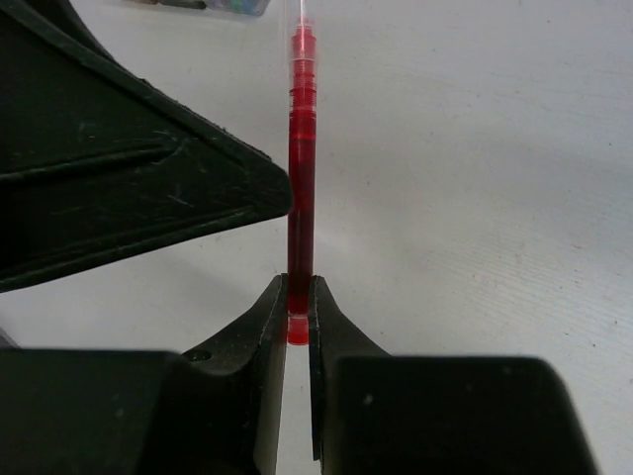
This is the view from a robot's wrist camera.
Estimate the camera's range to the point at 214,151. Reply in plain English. The camera sees the point at 214,151 at a depth of 10.1 centimeters.
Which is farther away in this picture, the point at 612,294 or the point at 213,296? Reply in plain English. Comparing how far the point at 612,294 and the point at 213,296 are from the camera, the farther is the point at 213,296.
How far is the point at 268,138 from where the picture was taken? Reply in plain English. The estimated depth of the point at 268,138 from the camera is 34.2 centimeters.
